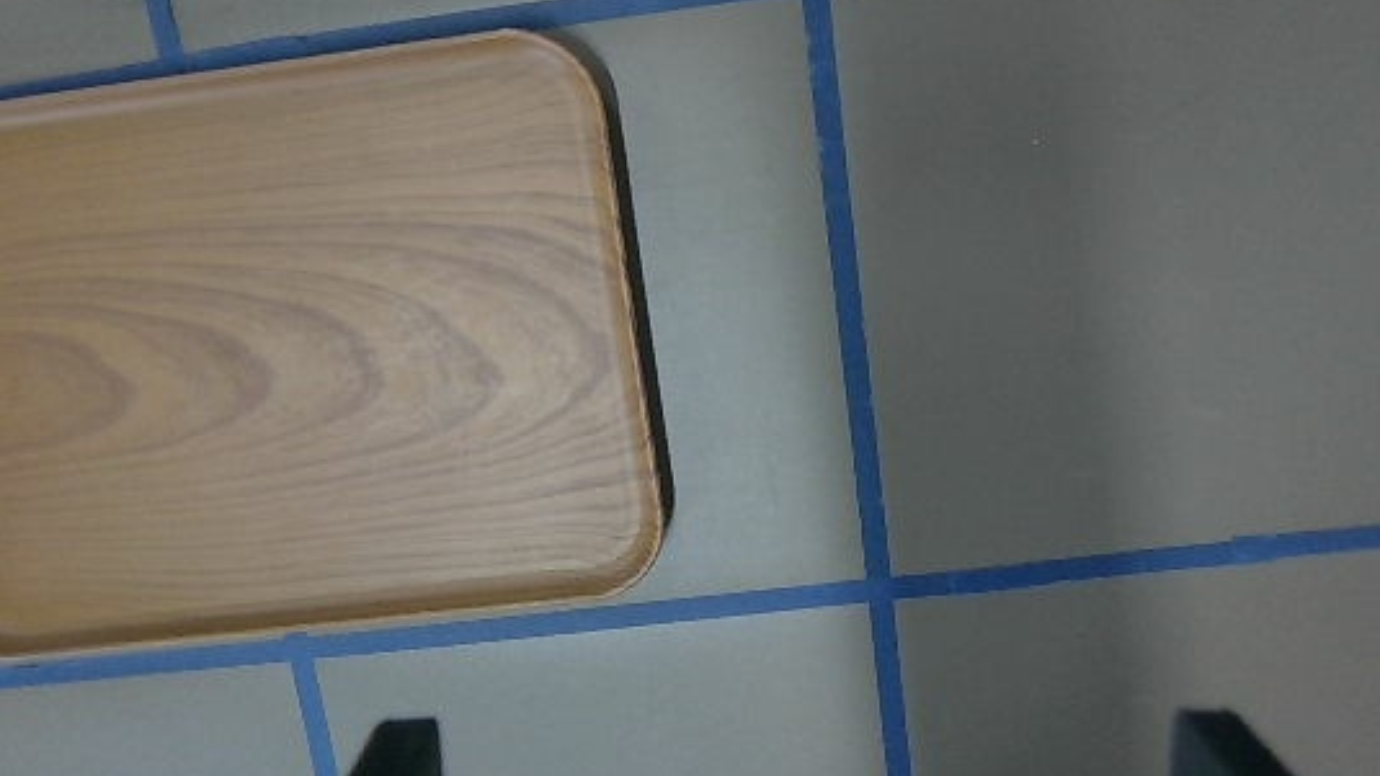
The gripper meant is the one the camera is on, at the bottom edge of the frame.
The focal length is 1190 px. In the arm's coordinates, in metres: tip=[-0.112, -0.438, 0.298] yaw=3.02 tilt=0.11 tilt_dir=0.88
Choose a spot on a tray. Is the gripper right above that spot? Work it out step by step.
Tray: pixel (261, 349)
Going straight down, the gripper lands at: (786, 308)
Offset right in the image ≈ -0.207 m
Offset up in the image ≈ -0.016 m
Image right, in the arm's axes = (cos(yaw), sin(yaw)) = (cos(3.02), sin(3.02)) = (-0.993, 0.121)
Image up, in the arm's axes = (-sin(yaw), cos(yaw)) = (-0.121, -0.993)
Move = offset right × image right + offset up × image up = -0.207 × (-0.993, 0.121) + (-0.016) × (-0.121, -0.993) = (0.207, -0.009) m
Target = tip + move = (-0.112, -0.438) + (0.207, -0.009) = (0.095, -0.447) m
Distance to move = √(0.207² + (-0.009)²) = 0.207 m
Lined up (within 0.02 m)? 0.207 ≥ 0.02, so no
